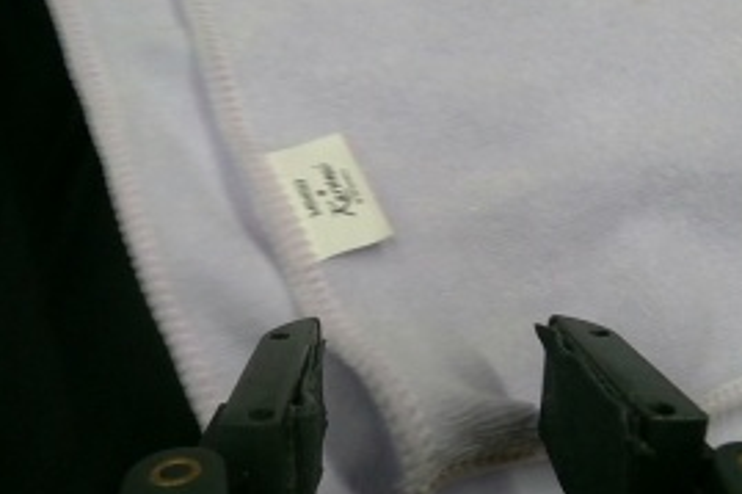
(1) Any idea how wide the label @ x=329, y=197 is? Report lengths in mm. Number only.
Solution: 21
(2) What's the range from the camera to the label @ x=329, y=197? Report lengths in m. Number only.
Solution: 0.163
